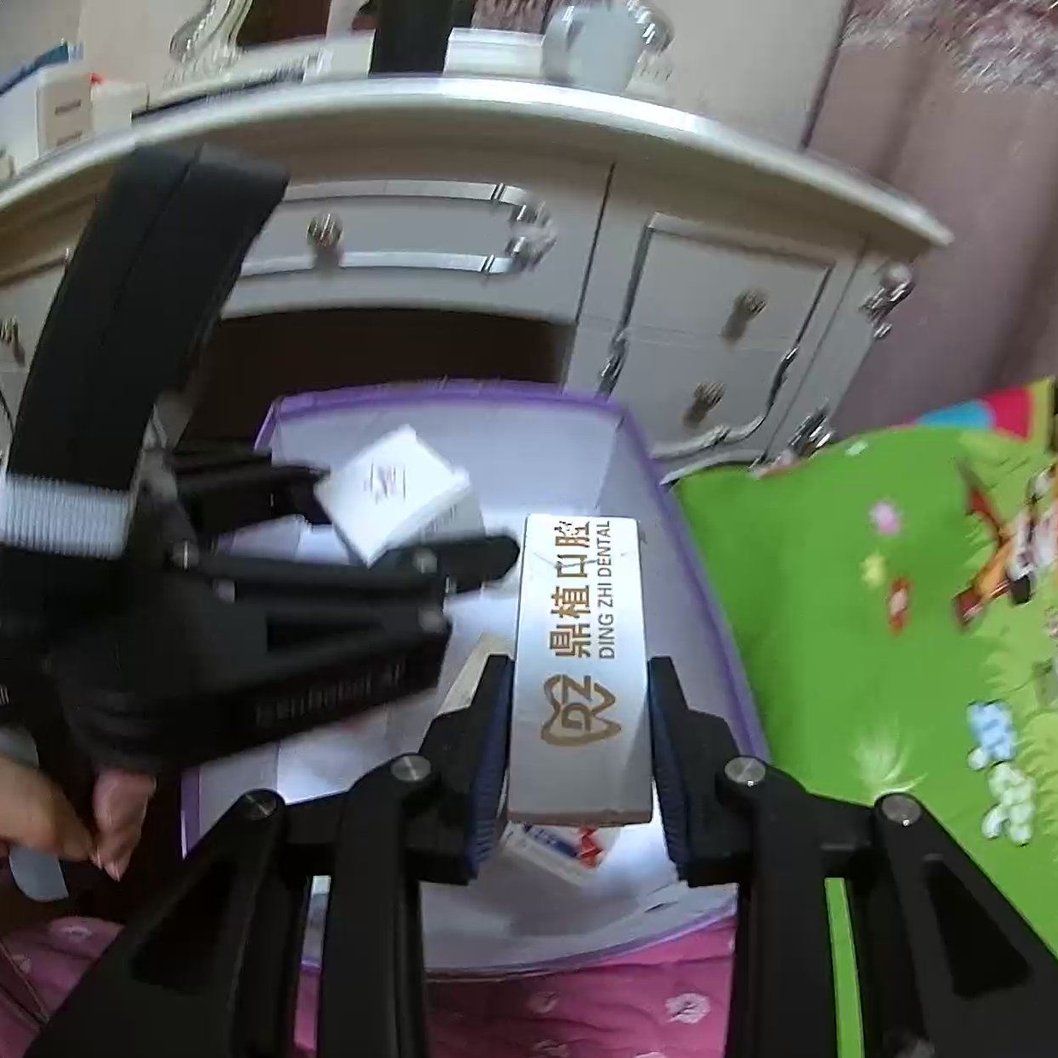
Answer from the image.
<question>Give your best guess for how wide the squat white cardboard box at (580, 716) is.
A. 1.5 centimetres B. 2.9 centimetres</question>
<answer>B</answer>
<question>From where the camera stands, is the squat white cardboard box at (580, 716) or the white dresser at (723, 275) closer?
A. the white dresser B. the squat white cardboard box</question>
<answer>B</answer>
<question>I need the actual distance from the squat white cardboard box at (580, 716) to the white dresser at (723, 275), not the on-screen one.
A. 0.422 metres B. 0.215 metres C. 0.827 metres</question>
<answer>A</answer>
